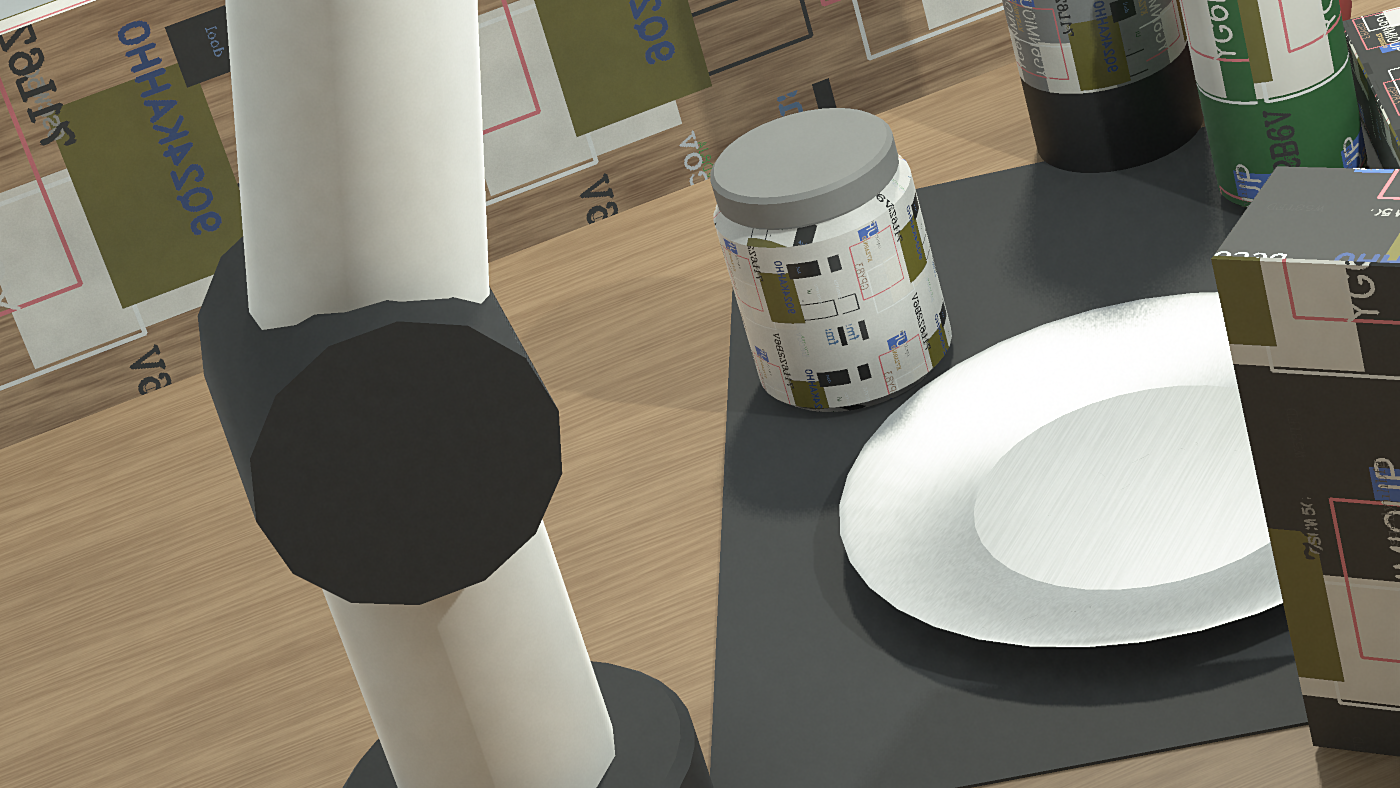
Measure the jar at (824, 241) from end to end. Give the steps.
Real size ≈ 12.3 cm
Edges: (791, 115), (867, 406)
Apparent size = √((867 − 791)² + (406 − 115)²) = 301 px
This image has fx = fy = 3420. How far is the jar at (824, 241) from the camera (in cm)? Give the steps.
Depth = focal length × real size / apparent size = 3420 × 12.3 / 301 = 139.8 cm
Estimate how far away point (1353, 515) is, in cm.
106.8
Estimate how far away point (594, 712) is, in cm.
115.6
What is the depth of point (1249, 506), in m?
1.25
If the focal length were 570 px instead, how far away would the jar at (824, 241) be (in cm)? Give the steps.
Depth = focal length × real size / apparent size = 570 × 12.3 / 301 = 23.3 cm
